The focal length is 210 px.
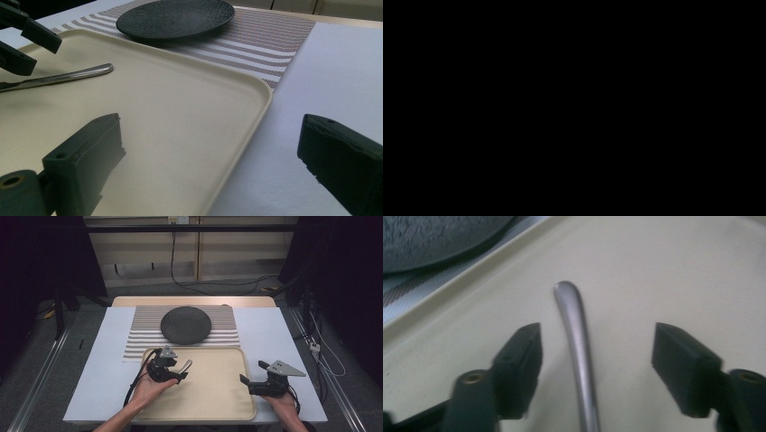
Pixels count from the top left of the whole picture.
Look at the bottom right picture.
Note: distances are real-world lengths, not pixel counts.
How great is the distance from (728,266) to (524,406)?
217mm

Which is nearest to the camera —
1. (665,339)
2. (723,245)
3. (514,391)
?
(514,391)

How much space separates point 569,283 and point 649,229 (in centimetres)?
10.7

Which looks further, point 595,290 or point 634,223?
point 634,223

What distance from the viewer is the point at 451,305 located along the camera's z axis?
145mm

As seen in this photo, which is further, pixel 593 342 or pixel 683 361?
pixel 593 342

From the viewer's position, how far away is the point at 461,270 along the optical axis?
0.536ft

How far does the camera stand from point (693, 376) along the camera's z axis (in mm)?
69

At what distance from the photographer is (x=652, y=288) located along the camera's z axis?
0.170 m

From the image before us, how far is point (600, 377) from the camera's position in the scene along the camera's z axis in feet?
0.441

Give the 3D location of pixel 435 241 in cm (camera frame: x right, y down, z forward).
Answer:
(-10.8, -6.5, 16.2)

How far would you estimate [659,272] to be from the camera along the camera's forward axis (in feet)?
0.584

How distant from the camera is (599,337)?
0.481ft

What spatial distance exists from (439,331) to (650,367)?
0.472 ft

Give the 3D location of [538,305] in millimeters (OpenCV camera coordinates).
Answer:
(-27, -14, 153)

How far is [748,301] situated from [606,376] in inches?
5.63

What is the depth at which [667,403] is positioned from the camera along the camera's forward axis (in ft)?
0.428
